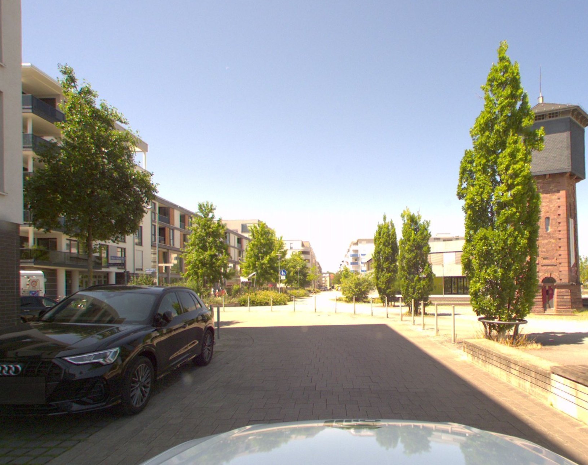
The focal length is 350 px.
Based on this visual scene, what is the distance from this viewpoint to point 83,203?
589 inches

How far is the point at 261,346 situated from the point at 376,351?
3.07m

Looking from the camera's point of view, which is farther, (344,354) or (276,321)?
(276,321)

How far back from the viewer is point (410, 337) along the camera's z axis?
9547mm

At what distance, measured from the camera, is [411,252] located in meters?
17.3

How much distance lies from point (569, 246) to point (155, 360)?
3408 cm

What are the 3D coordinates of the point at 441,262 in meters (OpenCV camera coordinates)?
(23.24, 4.50, 52.06)

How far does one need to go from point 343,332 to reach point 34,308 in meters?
8.29

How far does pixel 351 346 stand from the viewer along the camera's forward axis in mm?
8230

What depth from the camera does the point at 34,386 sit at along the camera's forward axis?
3886 millimetres

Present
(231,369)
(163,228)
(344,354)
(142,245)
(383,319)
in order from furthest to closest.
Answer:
(163,228) → (142,245) → (383,319) → (344,354) → (231,369)

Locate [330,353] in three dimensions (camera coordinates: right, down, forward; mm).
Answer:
(846, 2674, 7600)

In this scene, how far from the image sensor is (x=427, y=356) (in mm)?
6970

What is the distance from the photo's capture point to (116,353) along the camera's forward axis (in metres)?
4.22

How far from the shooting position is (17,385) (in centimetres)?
391

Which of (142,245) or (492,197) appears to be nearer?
(492,197)

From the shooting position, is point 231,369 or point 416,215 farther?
point 416,215

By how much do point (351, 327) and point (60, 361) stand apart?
997cm

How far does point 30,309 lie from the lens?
404 cm

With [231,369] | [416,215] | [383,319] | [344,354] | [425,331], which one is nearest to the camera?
[231,369]

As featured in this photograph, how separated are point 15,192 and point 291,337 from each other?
24.7 feet

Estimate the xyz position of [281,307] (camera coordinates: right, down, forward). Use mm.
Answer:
(-845, 5637, 26768)

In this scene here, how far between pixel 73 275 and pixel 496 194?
1507 inches
